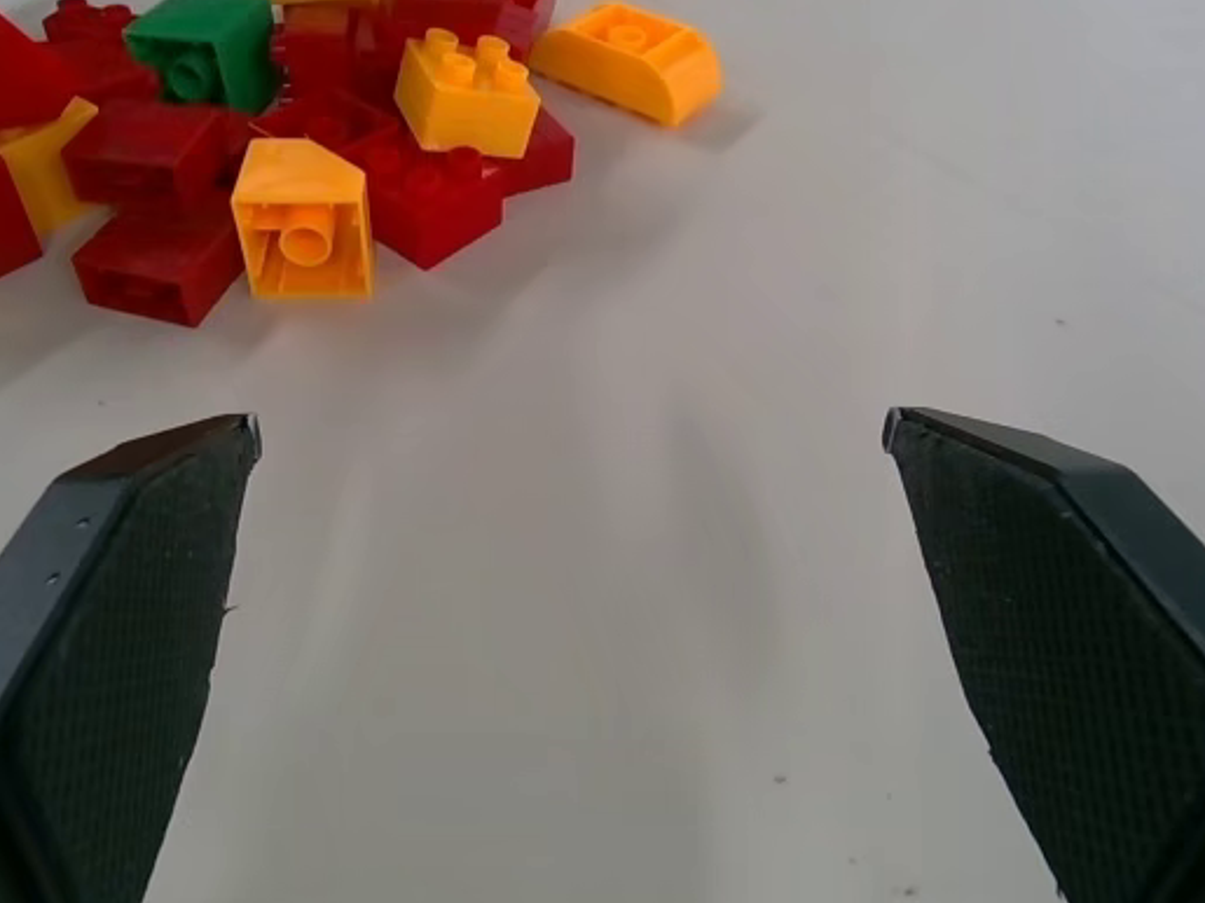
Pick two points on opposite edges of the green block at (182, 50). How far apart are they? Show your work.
Physical size ≈ 3.8 cm
Endpoints: (132, 50), (270, 50)
Size in pixels = 270 − 132 = 138 px
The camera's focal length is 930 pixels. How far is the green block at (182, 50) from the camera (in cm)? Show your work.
Depth = focal length × physical size / size in pixels = 930 × 3.8 / 138 = 25.6 cm
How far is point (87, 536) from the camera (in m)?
0.068
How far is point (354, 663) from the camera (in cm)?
16.0
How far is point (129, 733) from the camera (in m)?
0.069
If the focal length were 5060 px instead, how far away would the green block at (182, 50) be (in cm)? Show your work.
Depth = focal length × physical size / size in pixels = 5060 × 3.8 / 138 = 139.3 cm
